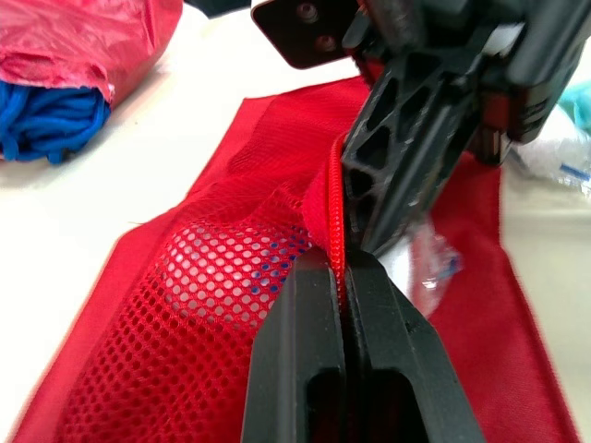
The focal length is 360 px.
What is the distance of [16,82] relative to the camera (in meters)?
0.280

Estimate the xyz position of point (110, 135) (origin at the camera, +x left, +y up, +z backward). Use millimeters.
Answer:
(184, 87, -351)

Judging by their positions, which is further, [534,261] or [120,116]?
[120,116]

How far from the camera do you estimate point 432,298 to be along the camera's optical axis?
0.137 metres

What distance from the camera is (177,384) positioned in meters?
0.106

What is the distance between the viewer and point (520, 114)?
97 mm

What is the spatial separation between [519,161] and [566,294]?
77 mm

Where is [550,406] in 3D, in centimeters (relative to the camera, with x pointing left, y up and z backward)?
(-7.8, -5.6, -11.0)

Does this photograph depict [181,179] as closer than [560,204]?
No

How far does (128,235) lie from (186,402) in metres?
0.133

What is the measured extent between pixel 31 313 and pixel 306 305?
0.665 ft

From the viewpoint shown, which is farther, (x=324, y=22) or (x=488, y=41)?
(x=324, y=22)

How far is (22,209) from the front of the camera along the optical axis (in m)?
0.288

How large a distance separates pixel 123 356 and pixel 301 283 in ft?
0.262

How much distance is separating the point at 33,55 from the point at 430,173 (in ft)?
1.166

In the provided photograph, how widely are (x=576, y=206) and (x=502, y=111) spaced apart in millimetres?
92

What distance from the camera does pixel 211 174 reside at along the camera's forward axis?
0.249 m

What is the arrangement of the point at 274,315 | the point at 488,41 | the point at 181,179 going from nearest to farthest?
the point at 274,315, the point at 488,41, the point at 181,179

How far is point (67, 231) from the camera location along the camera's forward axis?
249 mm

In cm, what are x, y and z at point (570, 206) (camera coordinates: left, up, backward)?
(-12.1, 0.8, -16.0)

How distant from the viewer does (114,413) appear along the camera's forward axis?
10.7 centimetres

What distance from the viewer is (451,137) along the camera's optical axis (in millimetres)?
99

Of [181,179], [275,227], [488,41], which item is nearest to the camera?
[488,41]
